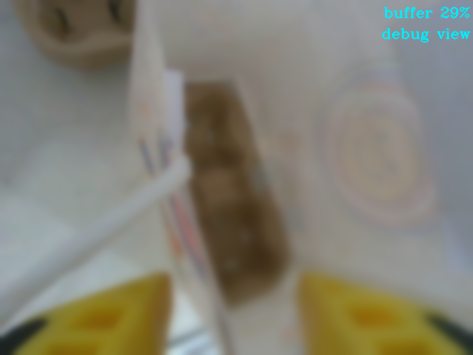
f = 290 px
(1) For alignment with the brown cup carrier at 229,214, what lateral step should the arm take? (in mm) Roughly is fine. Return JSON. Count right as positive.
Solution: {"right_mm": -3}
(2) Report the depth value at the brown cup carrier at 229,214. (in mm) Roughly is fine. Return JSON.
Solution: {"value_mm": 307}
